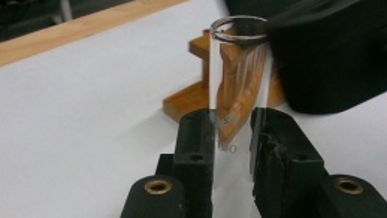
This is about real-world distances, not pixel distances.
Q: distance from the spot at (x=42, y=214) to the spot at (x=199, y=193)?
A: Around 18.0 cm.
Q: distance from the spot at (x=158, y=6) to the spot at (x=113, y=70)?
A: Around 23.8 cm.
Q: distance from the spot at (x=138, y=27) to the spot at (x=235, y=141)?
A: Around 38.9 cm.
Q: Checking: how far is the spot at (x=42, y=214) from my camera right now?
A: I'd estimate 21.7 cm.
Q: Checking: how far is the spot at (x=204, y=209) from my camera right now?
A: Around 8.1 cm.
